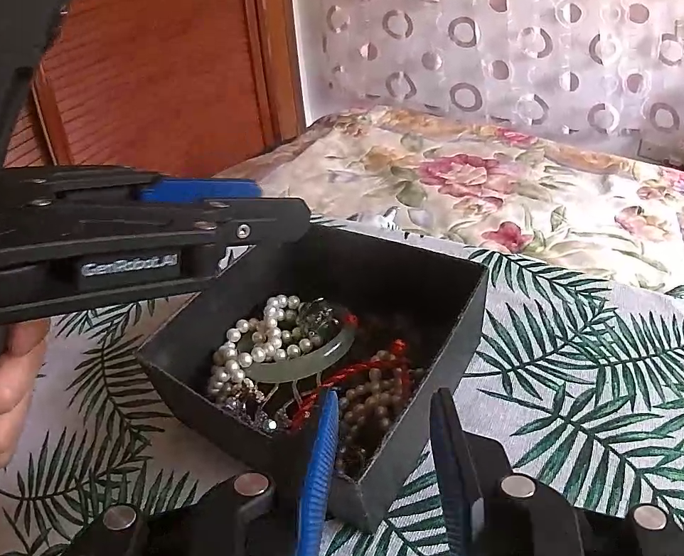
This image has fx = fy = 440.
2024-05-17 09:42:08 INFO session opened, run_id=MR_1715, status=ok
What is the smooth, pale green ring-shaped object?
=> It looks like a bangle bracelet.
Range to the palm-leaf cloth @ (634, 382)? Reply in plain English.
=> The palm-leaf cloth @ (634, 382) is at a depth of 19.7 cm.
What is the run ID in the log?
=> The run ID is MR_1715.
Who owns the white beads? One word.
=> Unknown
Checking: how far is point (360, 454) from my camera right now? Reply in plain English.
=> Along the camera's viewing axis, point (360, 454) is 17.4 cm out.
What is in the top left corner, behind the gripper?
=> It is a reddish-brown wooden door or cabinet panel.
